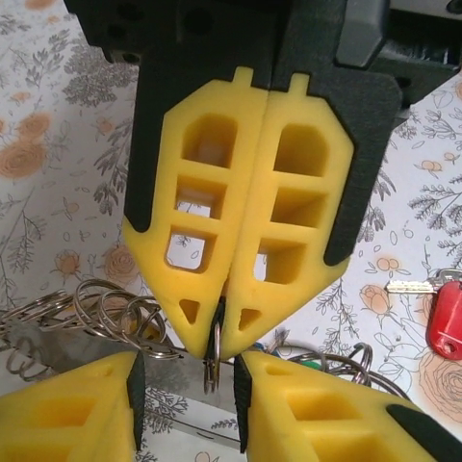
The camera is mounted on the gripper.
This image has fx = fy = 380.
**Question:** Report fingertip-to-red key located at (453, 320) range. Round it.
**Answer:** 8 in

